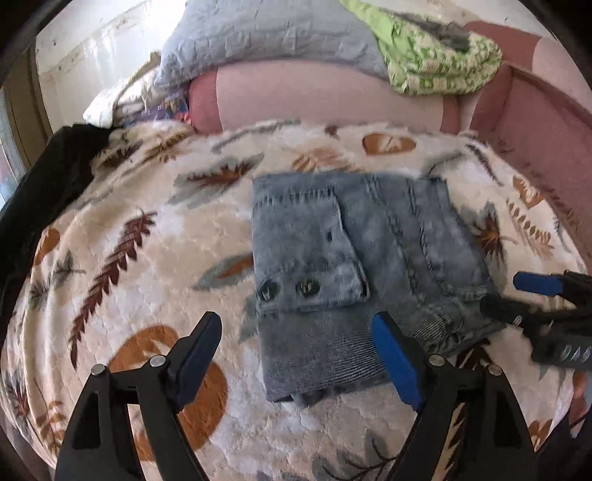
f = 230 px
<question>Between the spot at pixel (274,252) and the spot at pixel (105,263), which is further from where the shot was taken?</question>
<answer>The spot at pixel (105,263).</answer>
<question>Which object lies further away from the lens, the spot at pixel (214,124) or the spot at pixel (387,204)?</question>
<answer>The spot at pixel (214,124).</answer>
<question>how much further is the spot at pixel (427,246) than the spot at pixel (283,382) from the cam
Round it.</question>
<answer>Approx. 7 centimetres.</answer>
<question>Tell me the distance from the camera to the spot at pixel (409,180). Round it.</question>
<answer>Approx. 21 centimetres.</answer>
